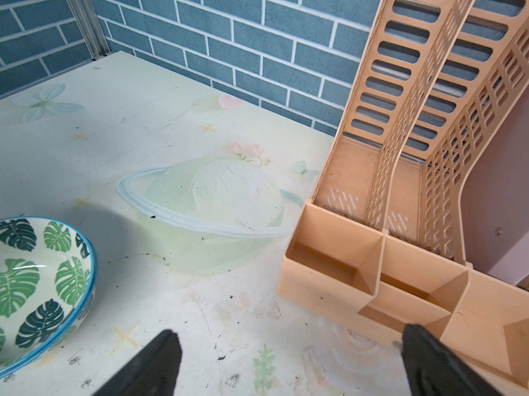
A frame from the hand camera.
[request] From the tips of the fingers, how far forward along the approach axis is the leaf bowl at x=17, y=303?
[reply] 95 mm.
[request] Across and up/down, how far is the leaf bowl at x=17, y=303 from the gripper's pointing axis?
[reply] Left: 250 mm / down: 94 mm.
